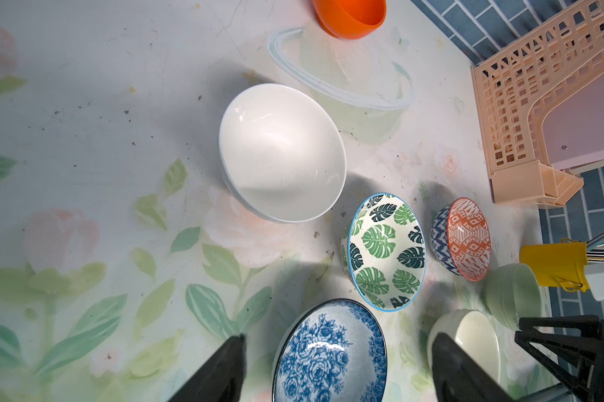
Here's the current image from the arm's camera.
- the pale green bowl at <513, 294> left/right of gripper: right
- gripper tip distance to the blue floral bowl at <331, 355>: 0.19 m
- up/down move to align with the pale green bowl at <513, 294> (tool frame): down 0.23 m
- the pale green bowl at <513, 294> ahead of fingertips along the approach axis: 0.23 m
